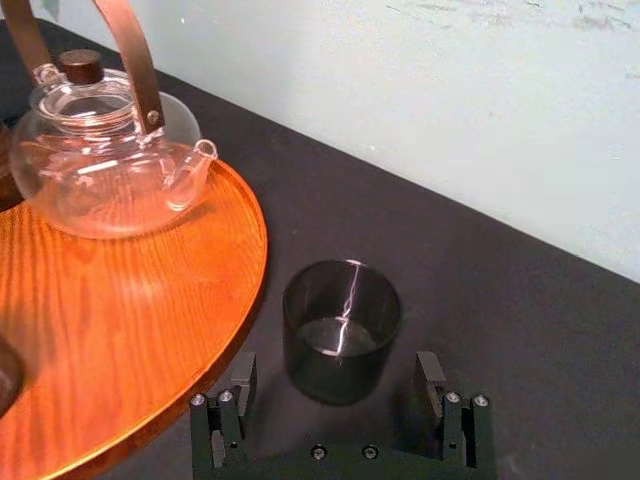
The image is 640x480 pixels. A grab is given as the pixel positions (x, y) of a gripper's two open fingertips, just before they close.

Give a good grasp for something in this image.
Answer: [[266, 318], [411, 346]]

